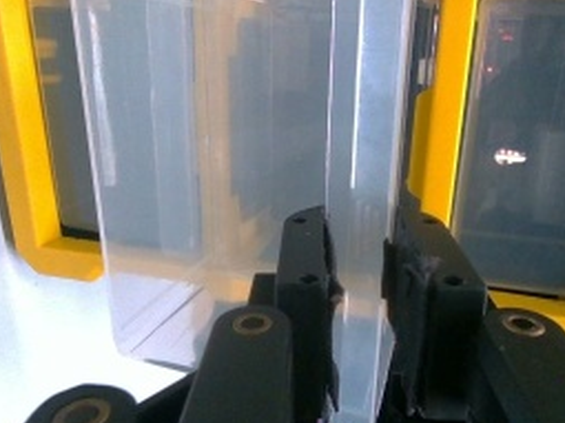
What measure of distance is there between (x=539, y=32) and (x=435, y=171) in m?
0.062

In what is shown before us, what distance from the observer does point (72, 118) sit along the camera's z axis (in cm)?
23.4

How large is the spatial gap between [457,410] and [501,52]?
0.143m

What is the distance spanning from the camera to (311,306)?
0.256 feet

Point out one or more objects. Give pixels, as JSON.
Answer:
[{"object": "clear drawer", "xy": [220, 158]}]

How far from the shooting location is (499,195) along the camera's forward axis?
0.617 feet

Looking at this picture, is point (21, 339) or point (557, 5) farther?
point (21, 339)

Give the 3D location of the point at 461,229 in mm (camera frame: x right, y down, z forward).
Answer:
(75, 7, 195)

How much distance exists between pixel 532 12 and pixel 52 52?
202 mm

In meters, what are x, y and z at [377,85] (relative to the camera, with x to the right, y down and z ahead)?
(0.018, -0.023, 0.088)

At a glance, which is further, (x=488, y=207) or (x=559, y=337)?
(x=488, y=207)

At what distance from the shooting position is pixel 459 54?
168 mm

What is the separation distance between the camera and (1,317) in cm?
25.8

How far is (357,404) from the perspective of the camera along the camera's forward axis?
101 mm

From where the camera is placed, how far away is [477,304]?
2.86 inches

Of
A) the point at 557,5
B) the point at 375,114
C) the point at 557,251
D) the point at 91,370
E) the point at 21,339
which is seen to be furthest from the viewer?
the point at 91,370

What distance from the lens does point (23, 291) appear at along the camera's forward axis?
0.890ft

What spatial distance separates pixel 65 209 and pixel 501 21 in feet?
0.708
